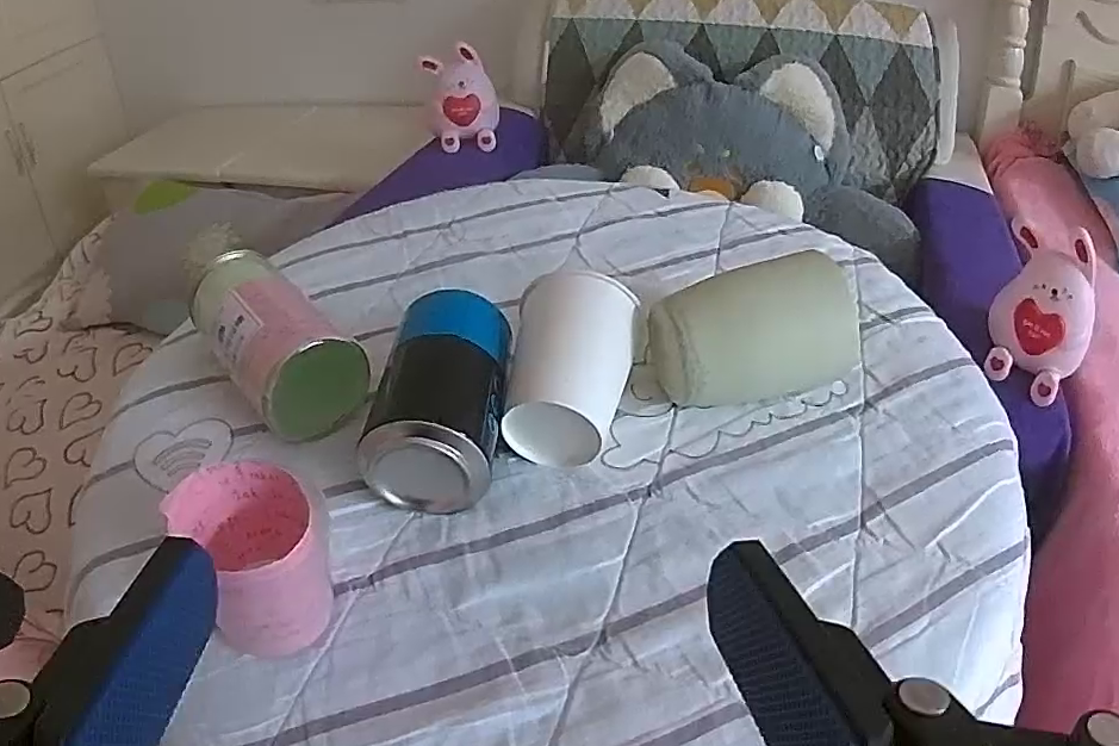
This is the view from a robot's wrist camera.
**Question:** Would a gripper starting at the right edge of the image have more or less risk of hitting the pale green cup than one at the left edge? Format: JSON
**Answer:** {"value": "more"}

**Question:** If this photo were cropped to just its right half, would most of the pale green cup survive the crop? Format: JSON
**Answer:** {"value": "yes"}

